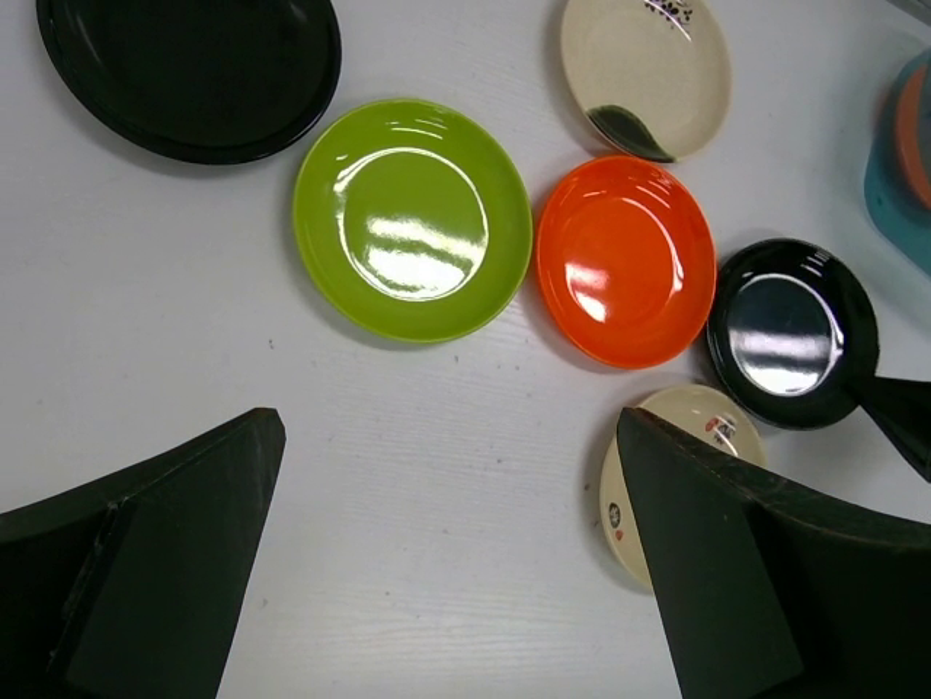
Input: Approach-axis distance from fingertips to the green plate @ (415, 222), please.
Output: 210 mm.
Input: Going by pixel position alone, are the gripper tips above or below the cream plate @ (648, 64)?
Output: Below.
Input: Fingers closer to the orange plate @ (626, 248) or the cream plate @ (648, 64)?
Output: The orange plate.
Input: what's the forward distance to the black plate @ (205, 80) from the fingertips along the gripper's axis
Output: 236 mm.
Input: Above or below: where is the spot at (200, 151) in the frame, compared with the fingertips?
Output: Above.
